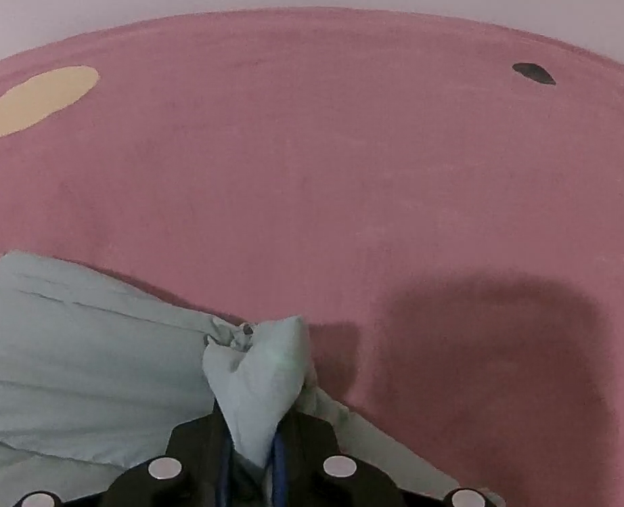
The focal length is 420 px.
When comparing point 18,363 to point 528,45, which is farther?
point 528,45

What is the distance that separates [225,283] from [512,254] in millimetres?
113

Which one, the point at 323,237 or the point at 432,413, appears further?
the point at 323,237

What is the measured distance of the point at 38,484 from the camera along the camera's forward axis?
0.09m

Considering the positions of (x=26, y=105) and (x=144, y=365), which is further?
(x=26, y=105)

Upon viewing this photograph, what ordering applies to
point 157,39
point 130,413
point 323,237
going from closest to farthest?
point 130,413
point 323,237
point 157,39

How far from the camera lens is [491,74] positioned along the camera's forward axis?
0.866ft

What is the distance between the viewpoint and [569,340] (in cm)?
12.7

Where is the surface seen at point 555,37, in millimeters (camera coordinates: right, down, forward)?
(290, -252, 370)

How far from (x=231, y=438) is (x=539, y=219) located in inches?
6.21

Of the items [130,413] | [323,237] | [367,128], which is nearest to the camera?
[130,413]

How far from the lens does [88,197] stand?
0.17 metres

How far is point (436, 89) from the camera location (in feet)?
0.78

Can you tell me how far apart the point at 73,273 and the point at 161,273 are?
0.04 m

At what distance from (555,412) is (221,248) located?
13.1 cm

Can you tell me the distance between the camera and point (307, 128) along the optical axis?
20.1 cm

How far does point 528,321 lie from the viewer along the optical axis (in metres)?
0.13

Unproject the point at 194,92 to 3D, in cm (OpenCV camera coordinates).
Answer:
(-6.8, -9.8, 22.8)

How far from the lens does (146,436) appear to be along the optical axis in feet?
0.33

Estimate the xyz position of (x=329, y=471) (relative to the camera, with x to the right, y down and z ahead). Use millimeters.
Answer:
(4, 41, 70)

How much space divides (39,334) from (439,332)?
0.13 metres

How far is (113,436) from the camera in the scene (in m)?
0.10

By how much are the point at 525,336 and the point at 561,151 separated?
13.9 centimetres
